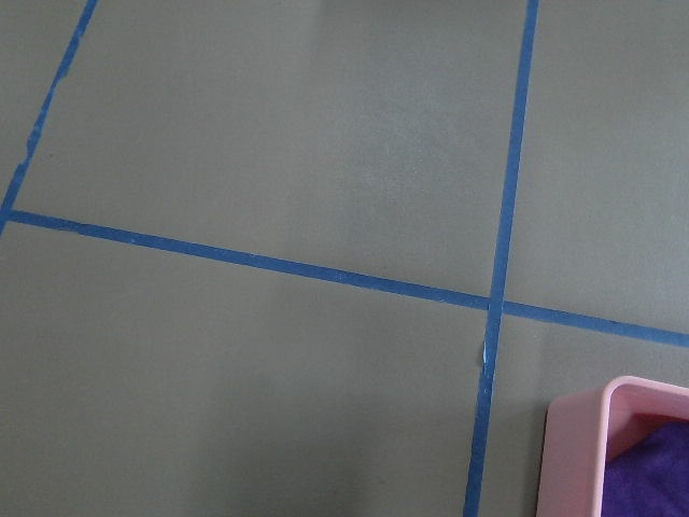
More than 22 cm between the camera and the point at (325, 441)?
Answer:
yes
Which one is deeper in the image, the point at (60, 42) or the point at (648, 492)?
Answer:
the point at (60, 42)
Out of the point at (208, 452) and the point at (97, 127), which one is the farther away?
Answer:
the point at (97, 127)
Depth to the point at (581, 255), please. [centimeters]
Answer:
38.9 cm
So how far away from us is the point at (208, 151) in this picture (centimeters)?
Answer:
42.1 cm
